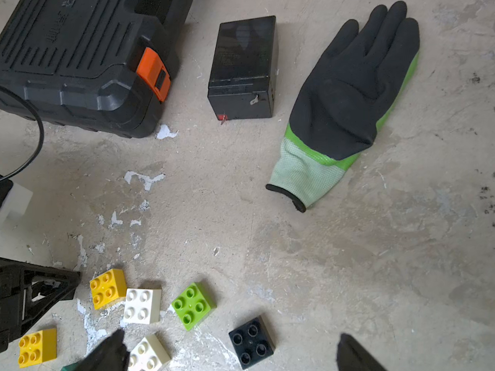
The Euclidean distance from the gripper fingertips to the orange latch is 0.309 m.
